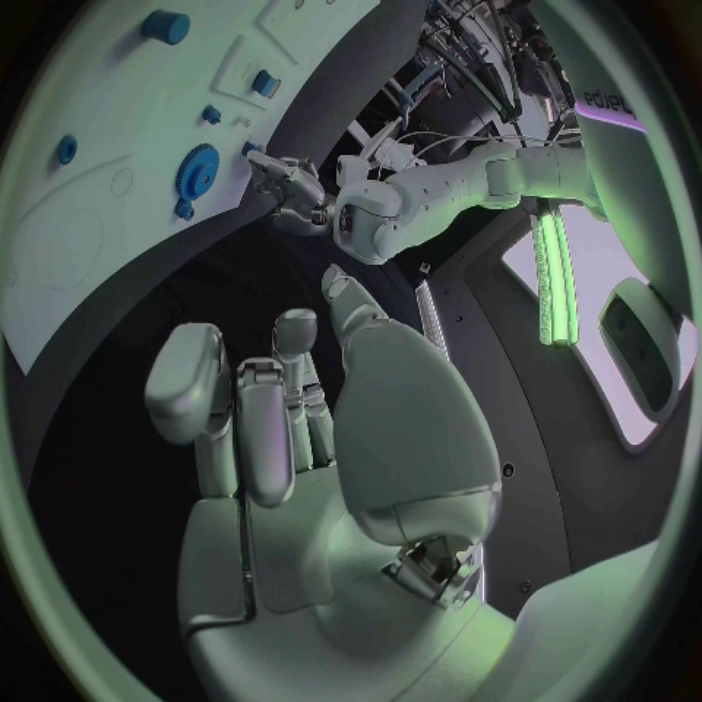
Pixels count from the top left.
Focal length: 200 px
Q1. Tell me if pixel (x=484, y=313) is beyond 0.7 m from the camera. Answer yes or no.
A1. Yes.

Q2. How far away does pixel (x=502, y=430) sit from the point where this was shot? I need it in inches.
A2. Depth: 47.6 in.

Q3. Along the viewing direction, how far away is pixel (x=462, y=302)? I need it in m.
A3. It's roughly 2.094 m from the lens.

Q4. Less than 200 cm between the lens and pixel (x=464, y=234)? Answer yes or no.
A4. No.

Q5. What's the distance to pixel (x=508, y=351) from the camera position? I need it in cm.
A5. I'd estimate 140.8 cm.

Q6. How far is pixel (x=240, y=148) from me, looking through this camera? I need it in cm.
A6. The camera is 20.2 cm from pixel (x=240, y=148).

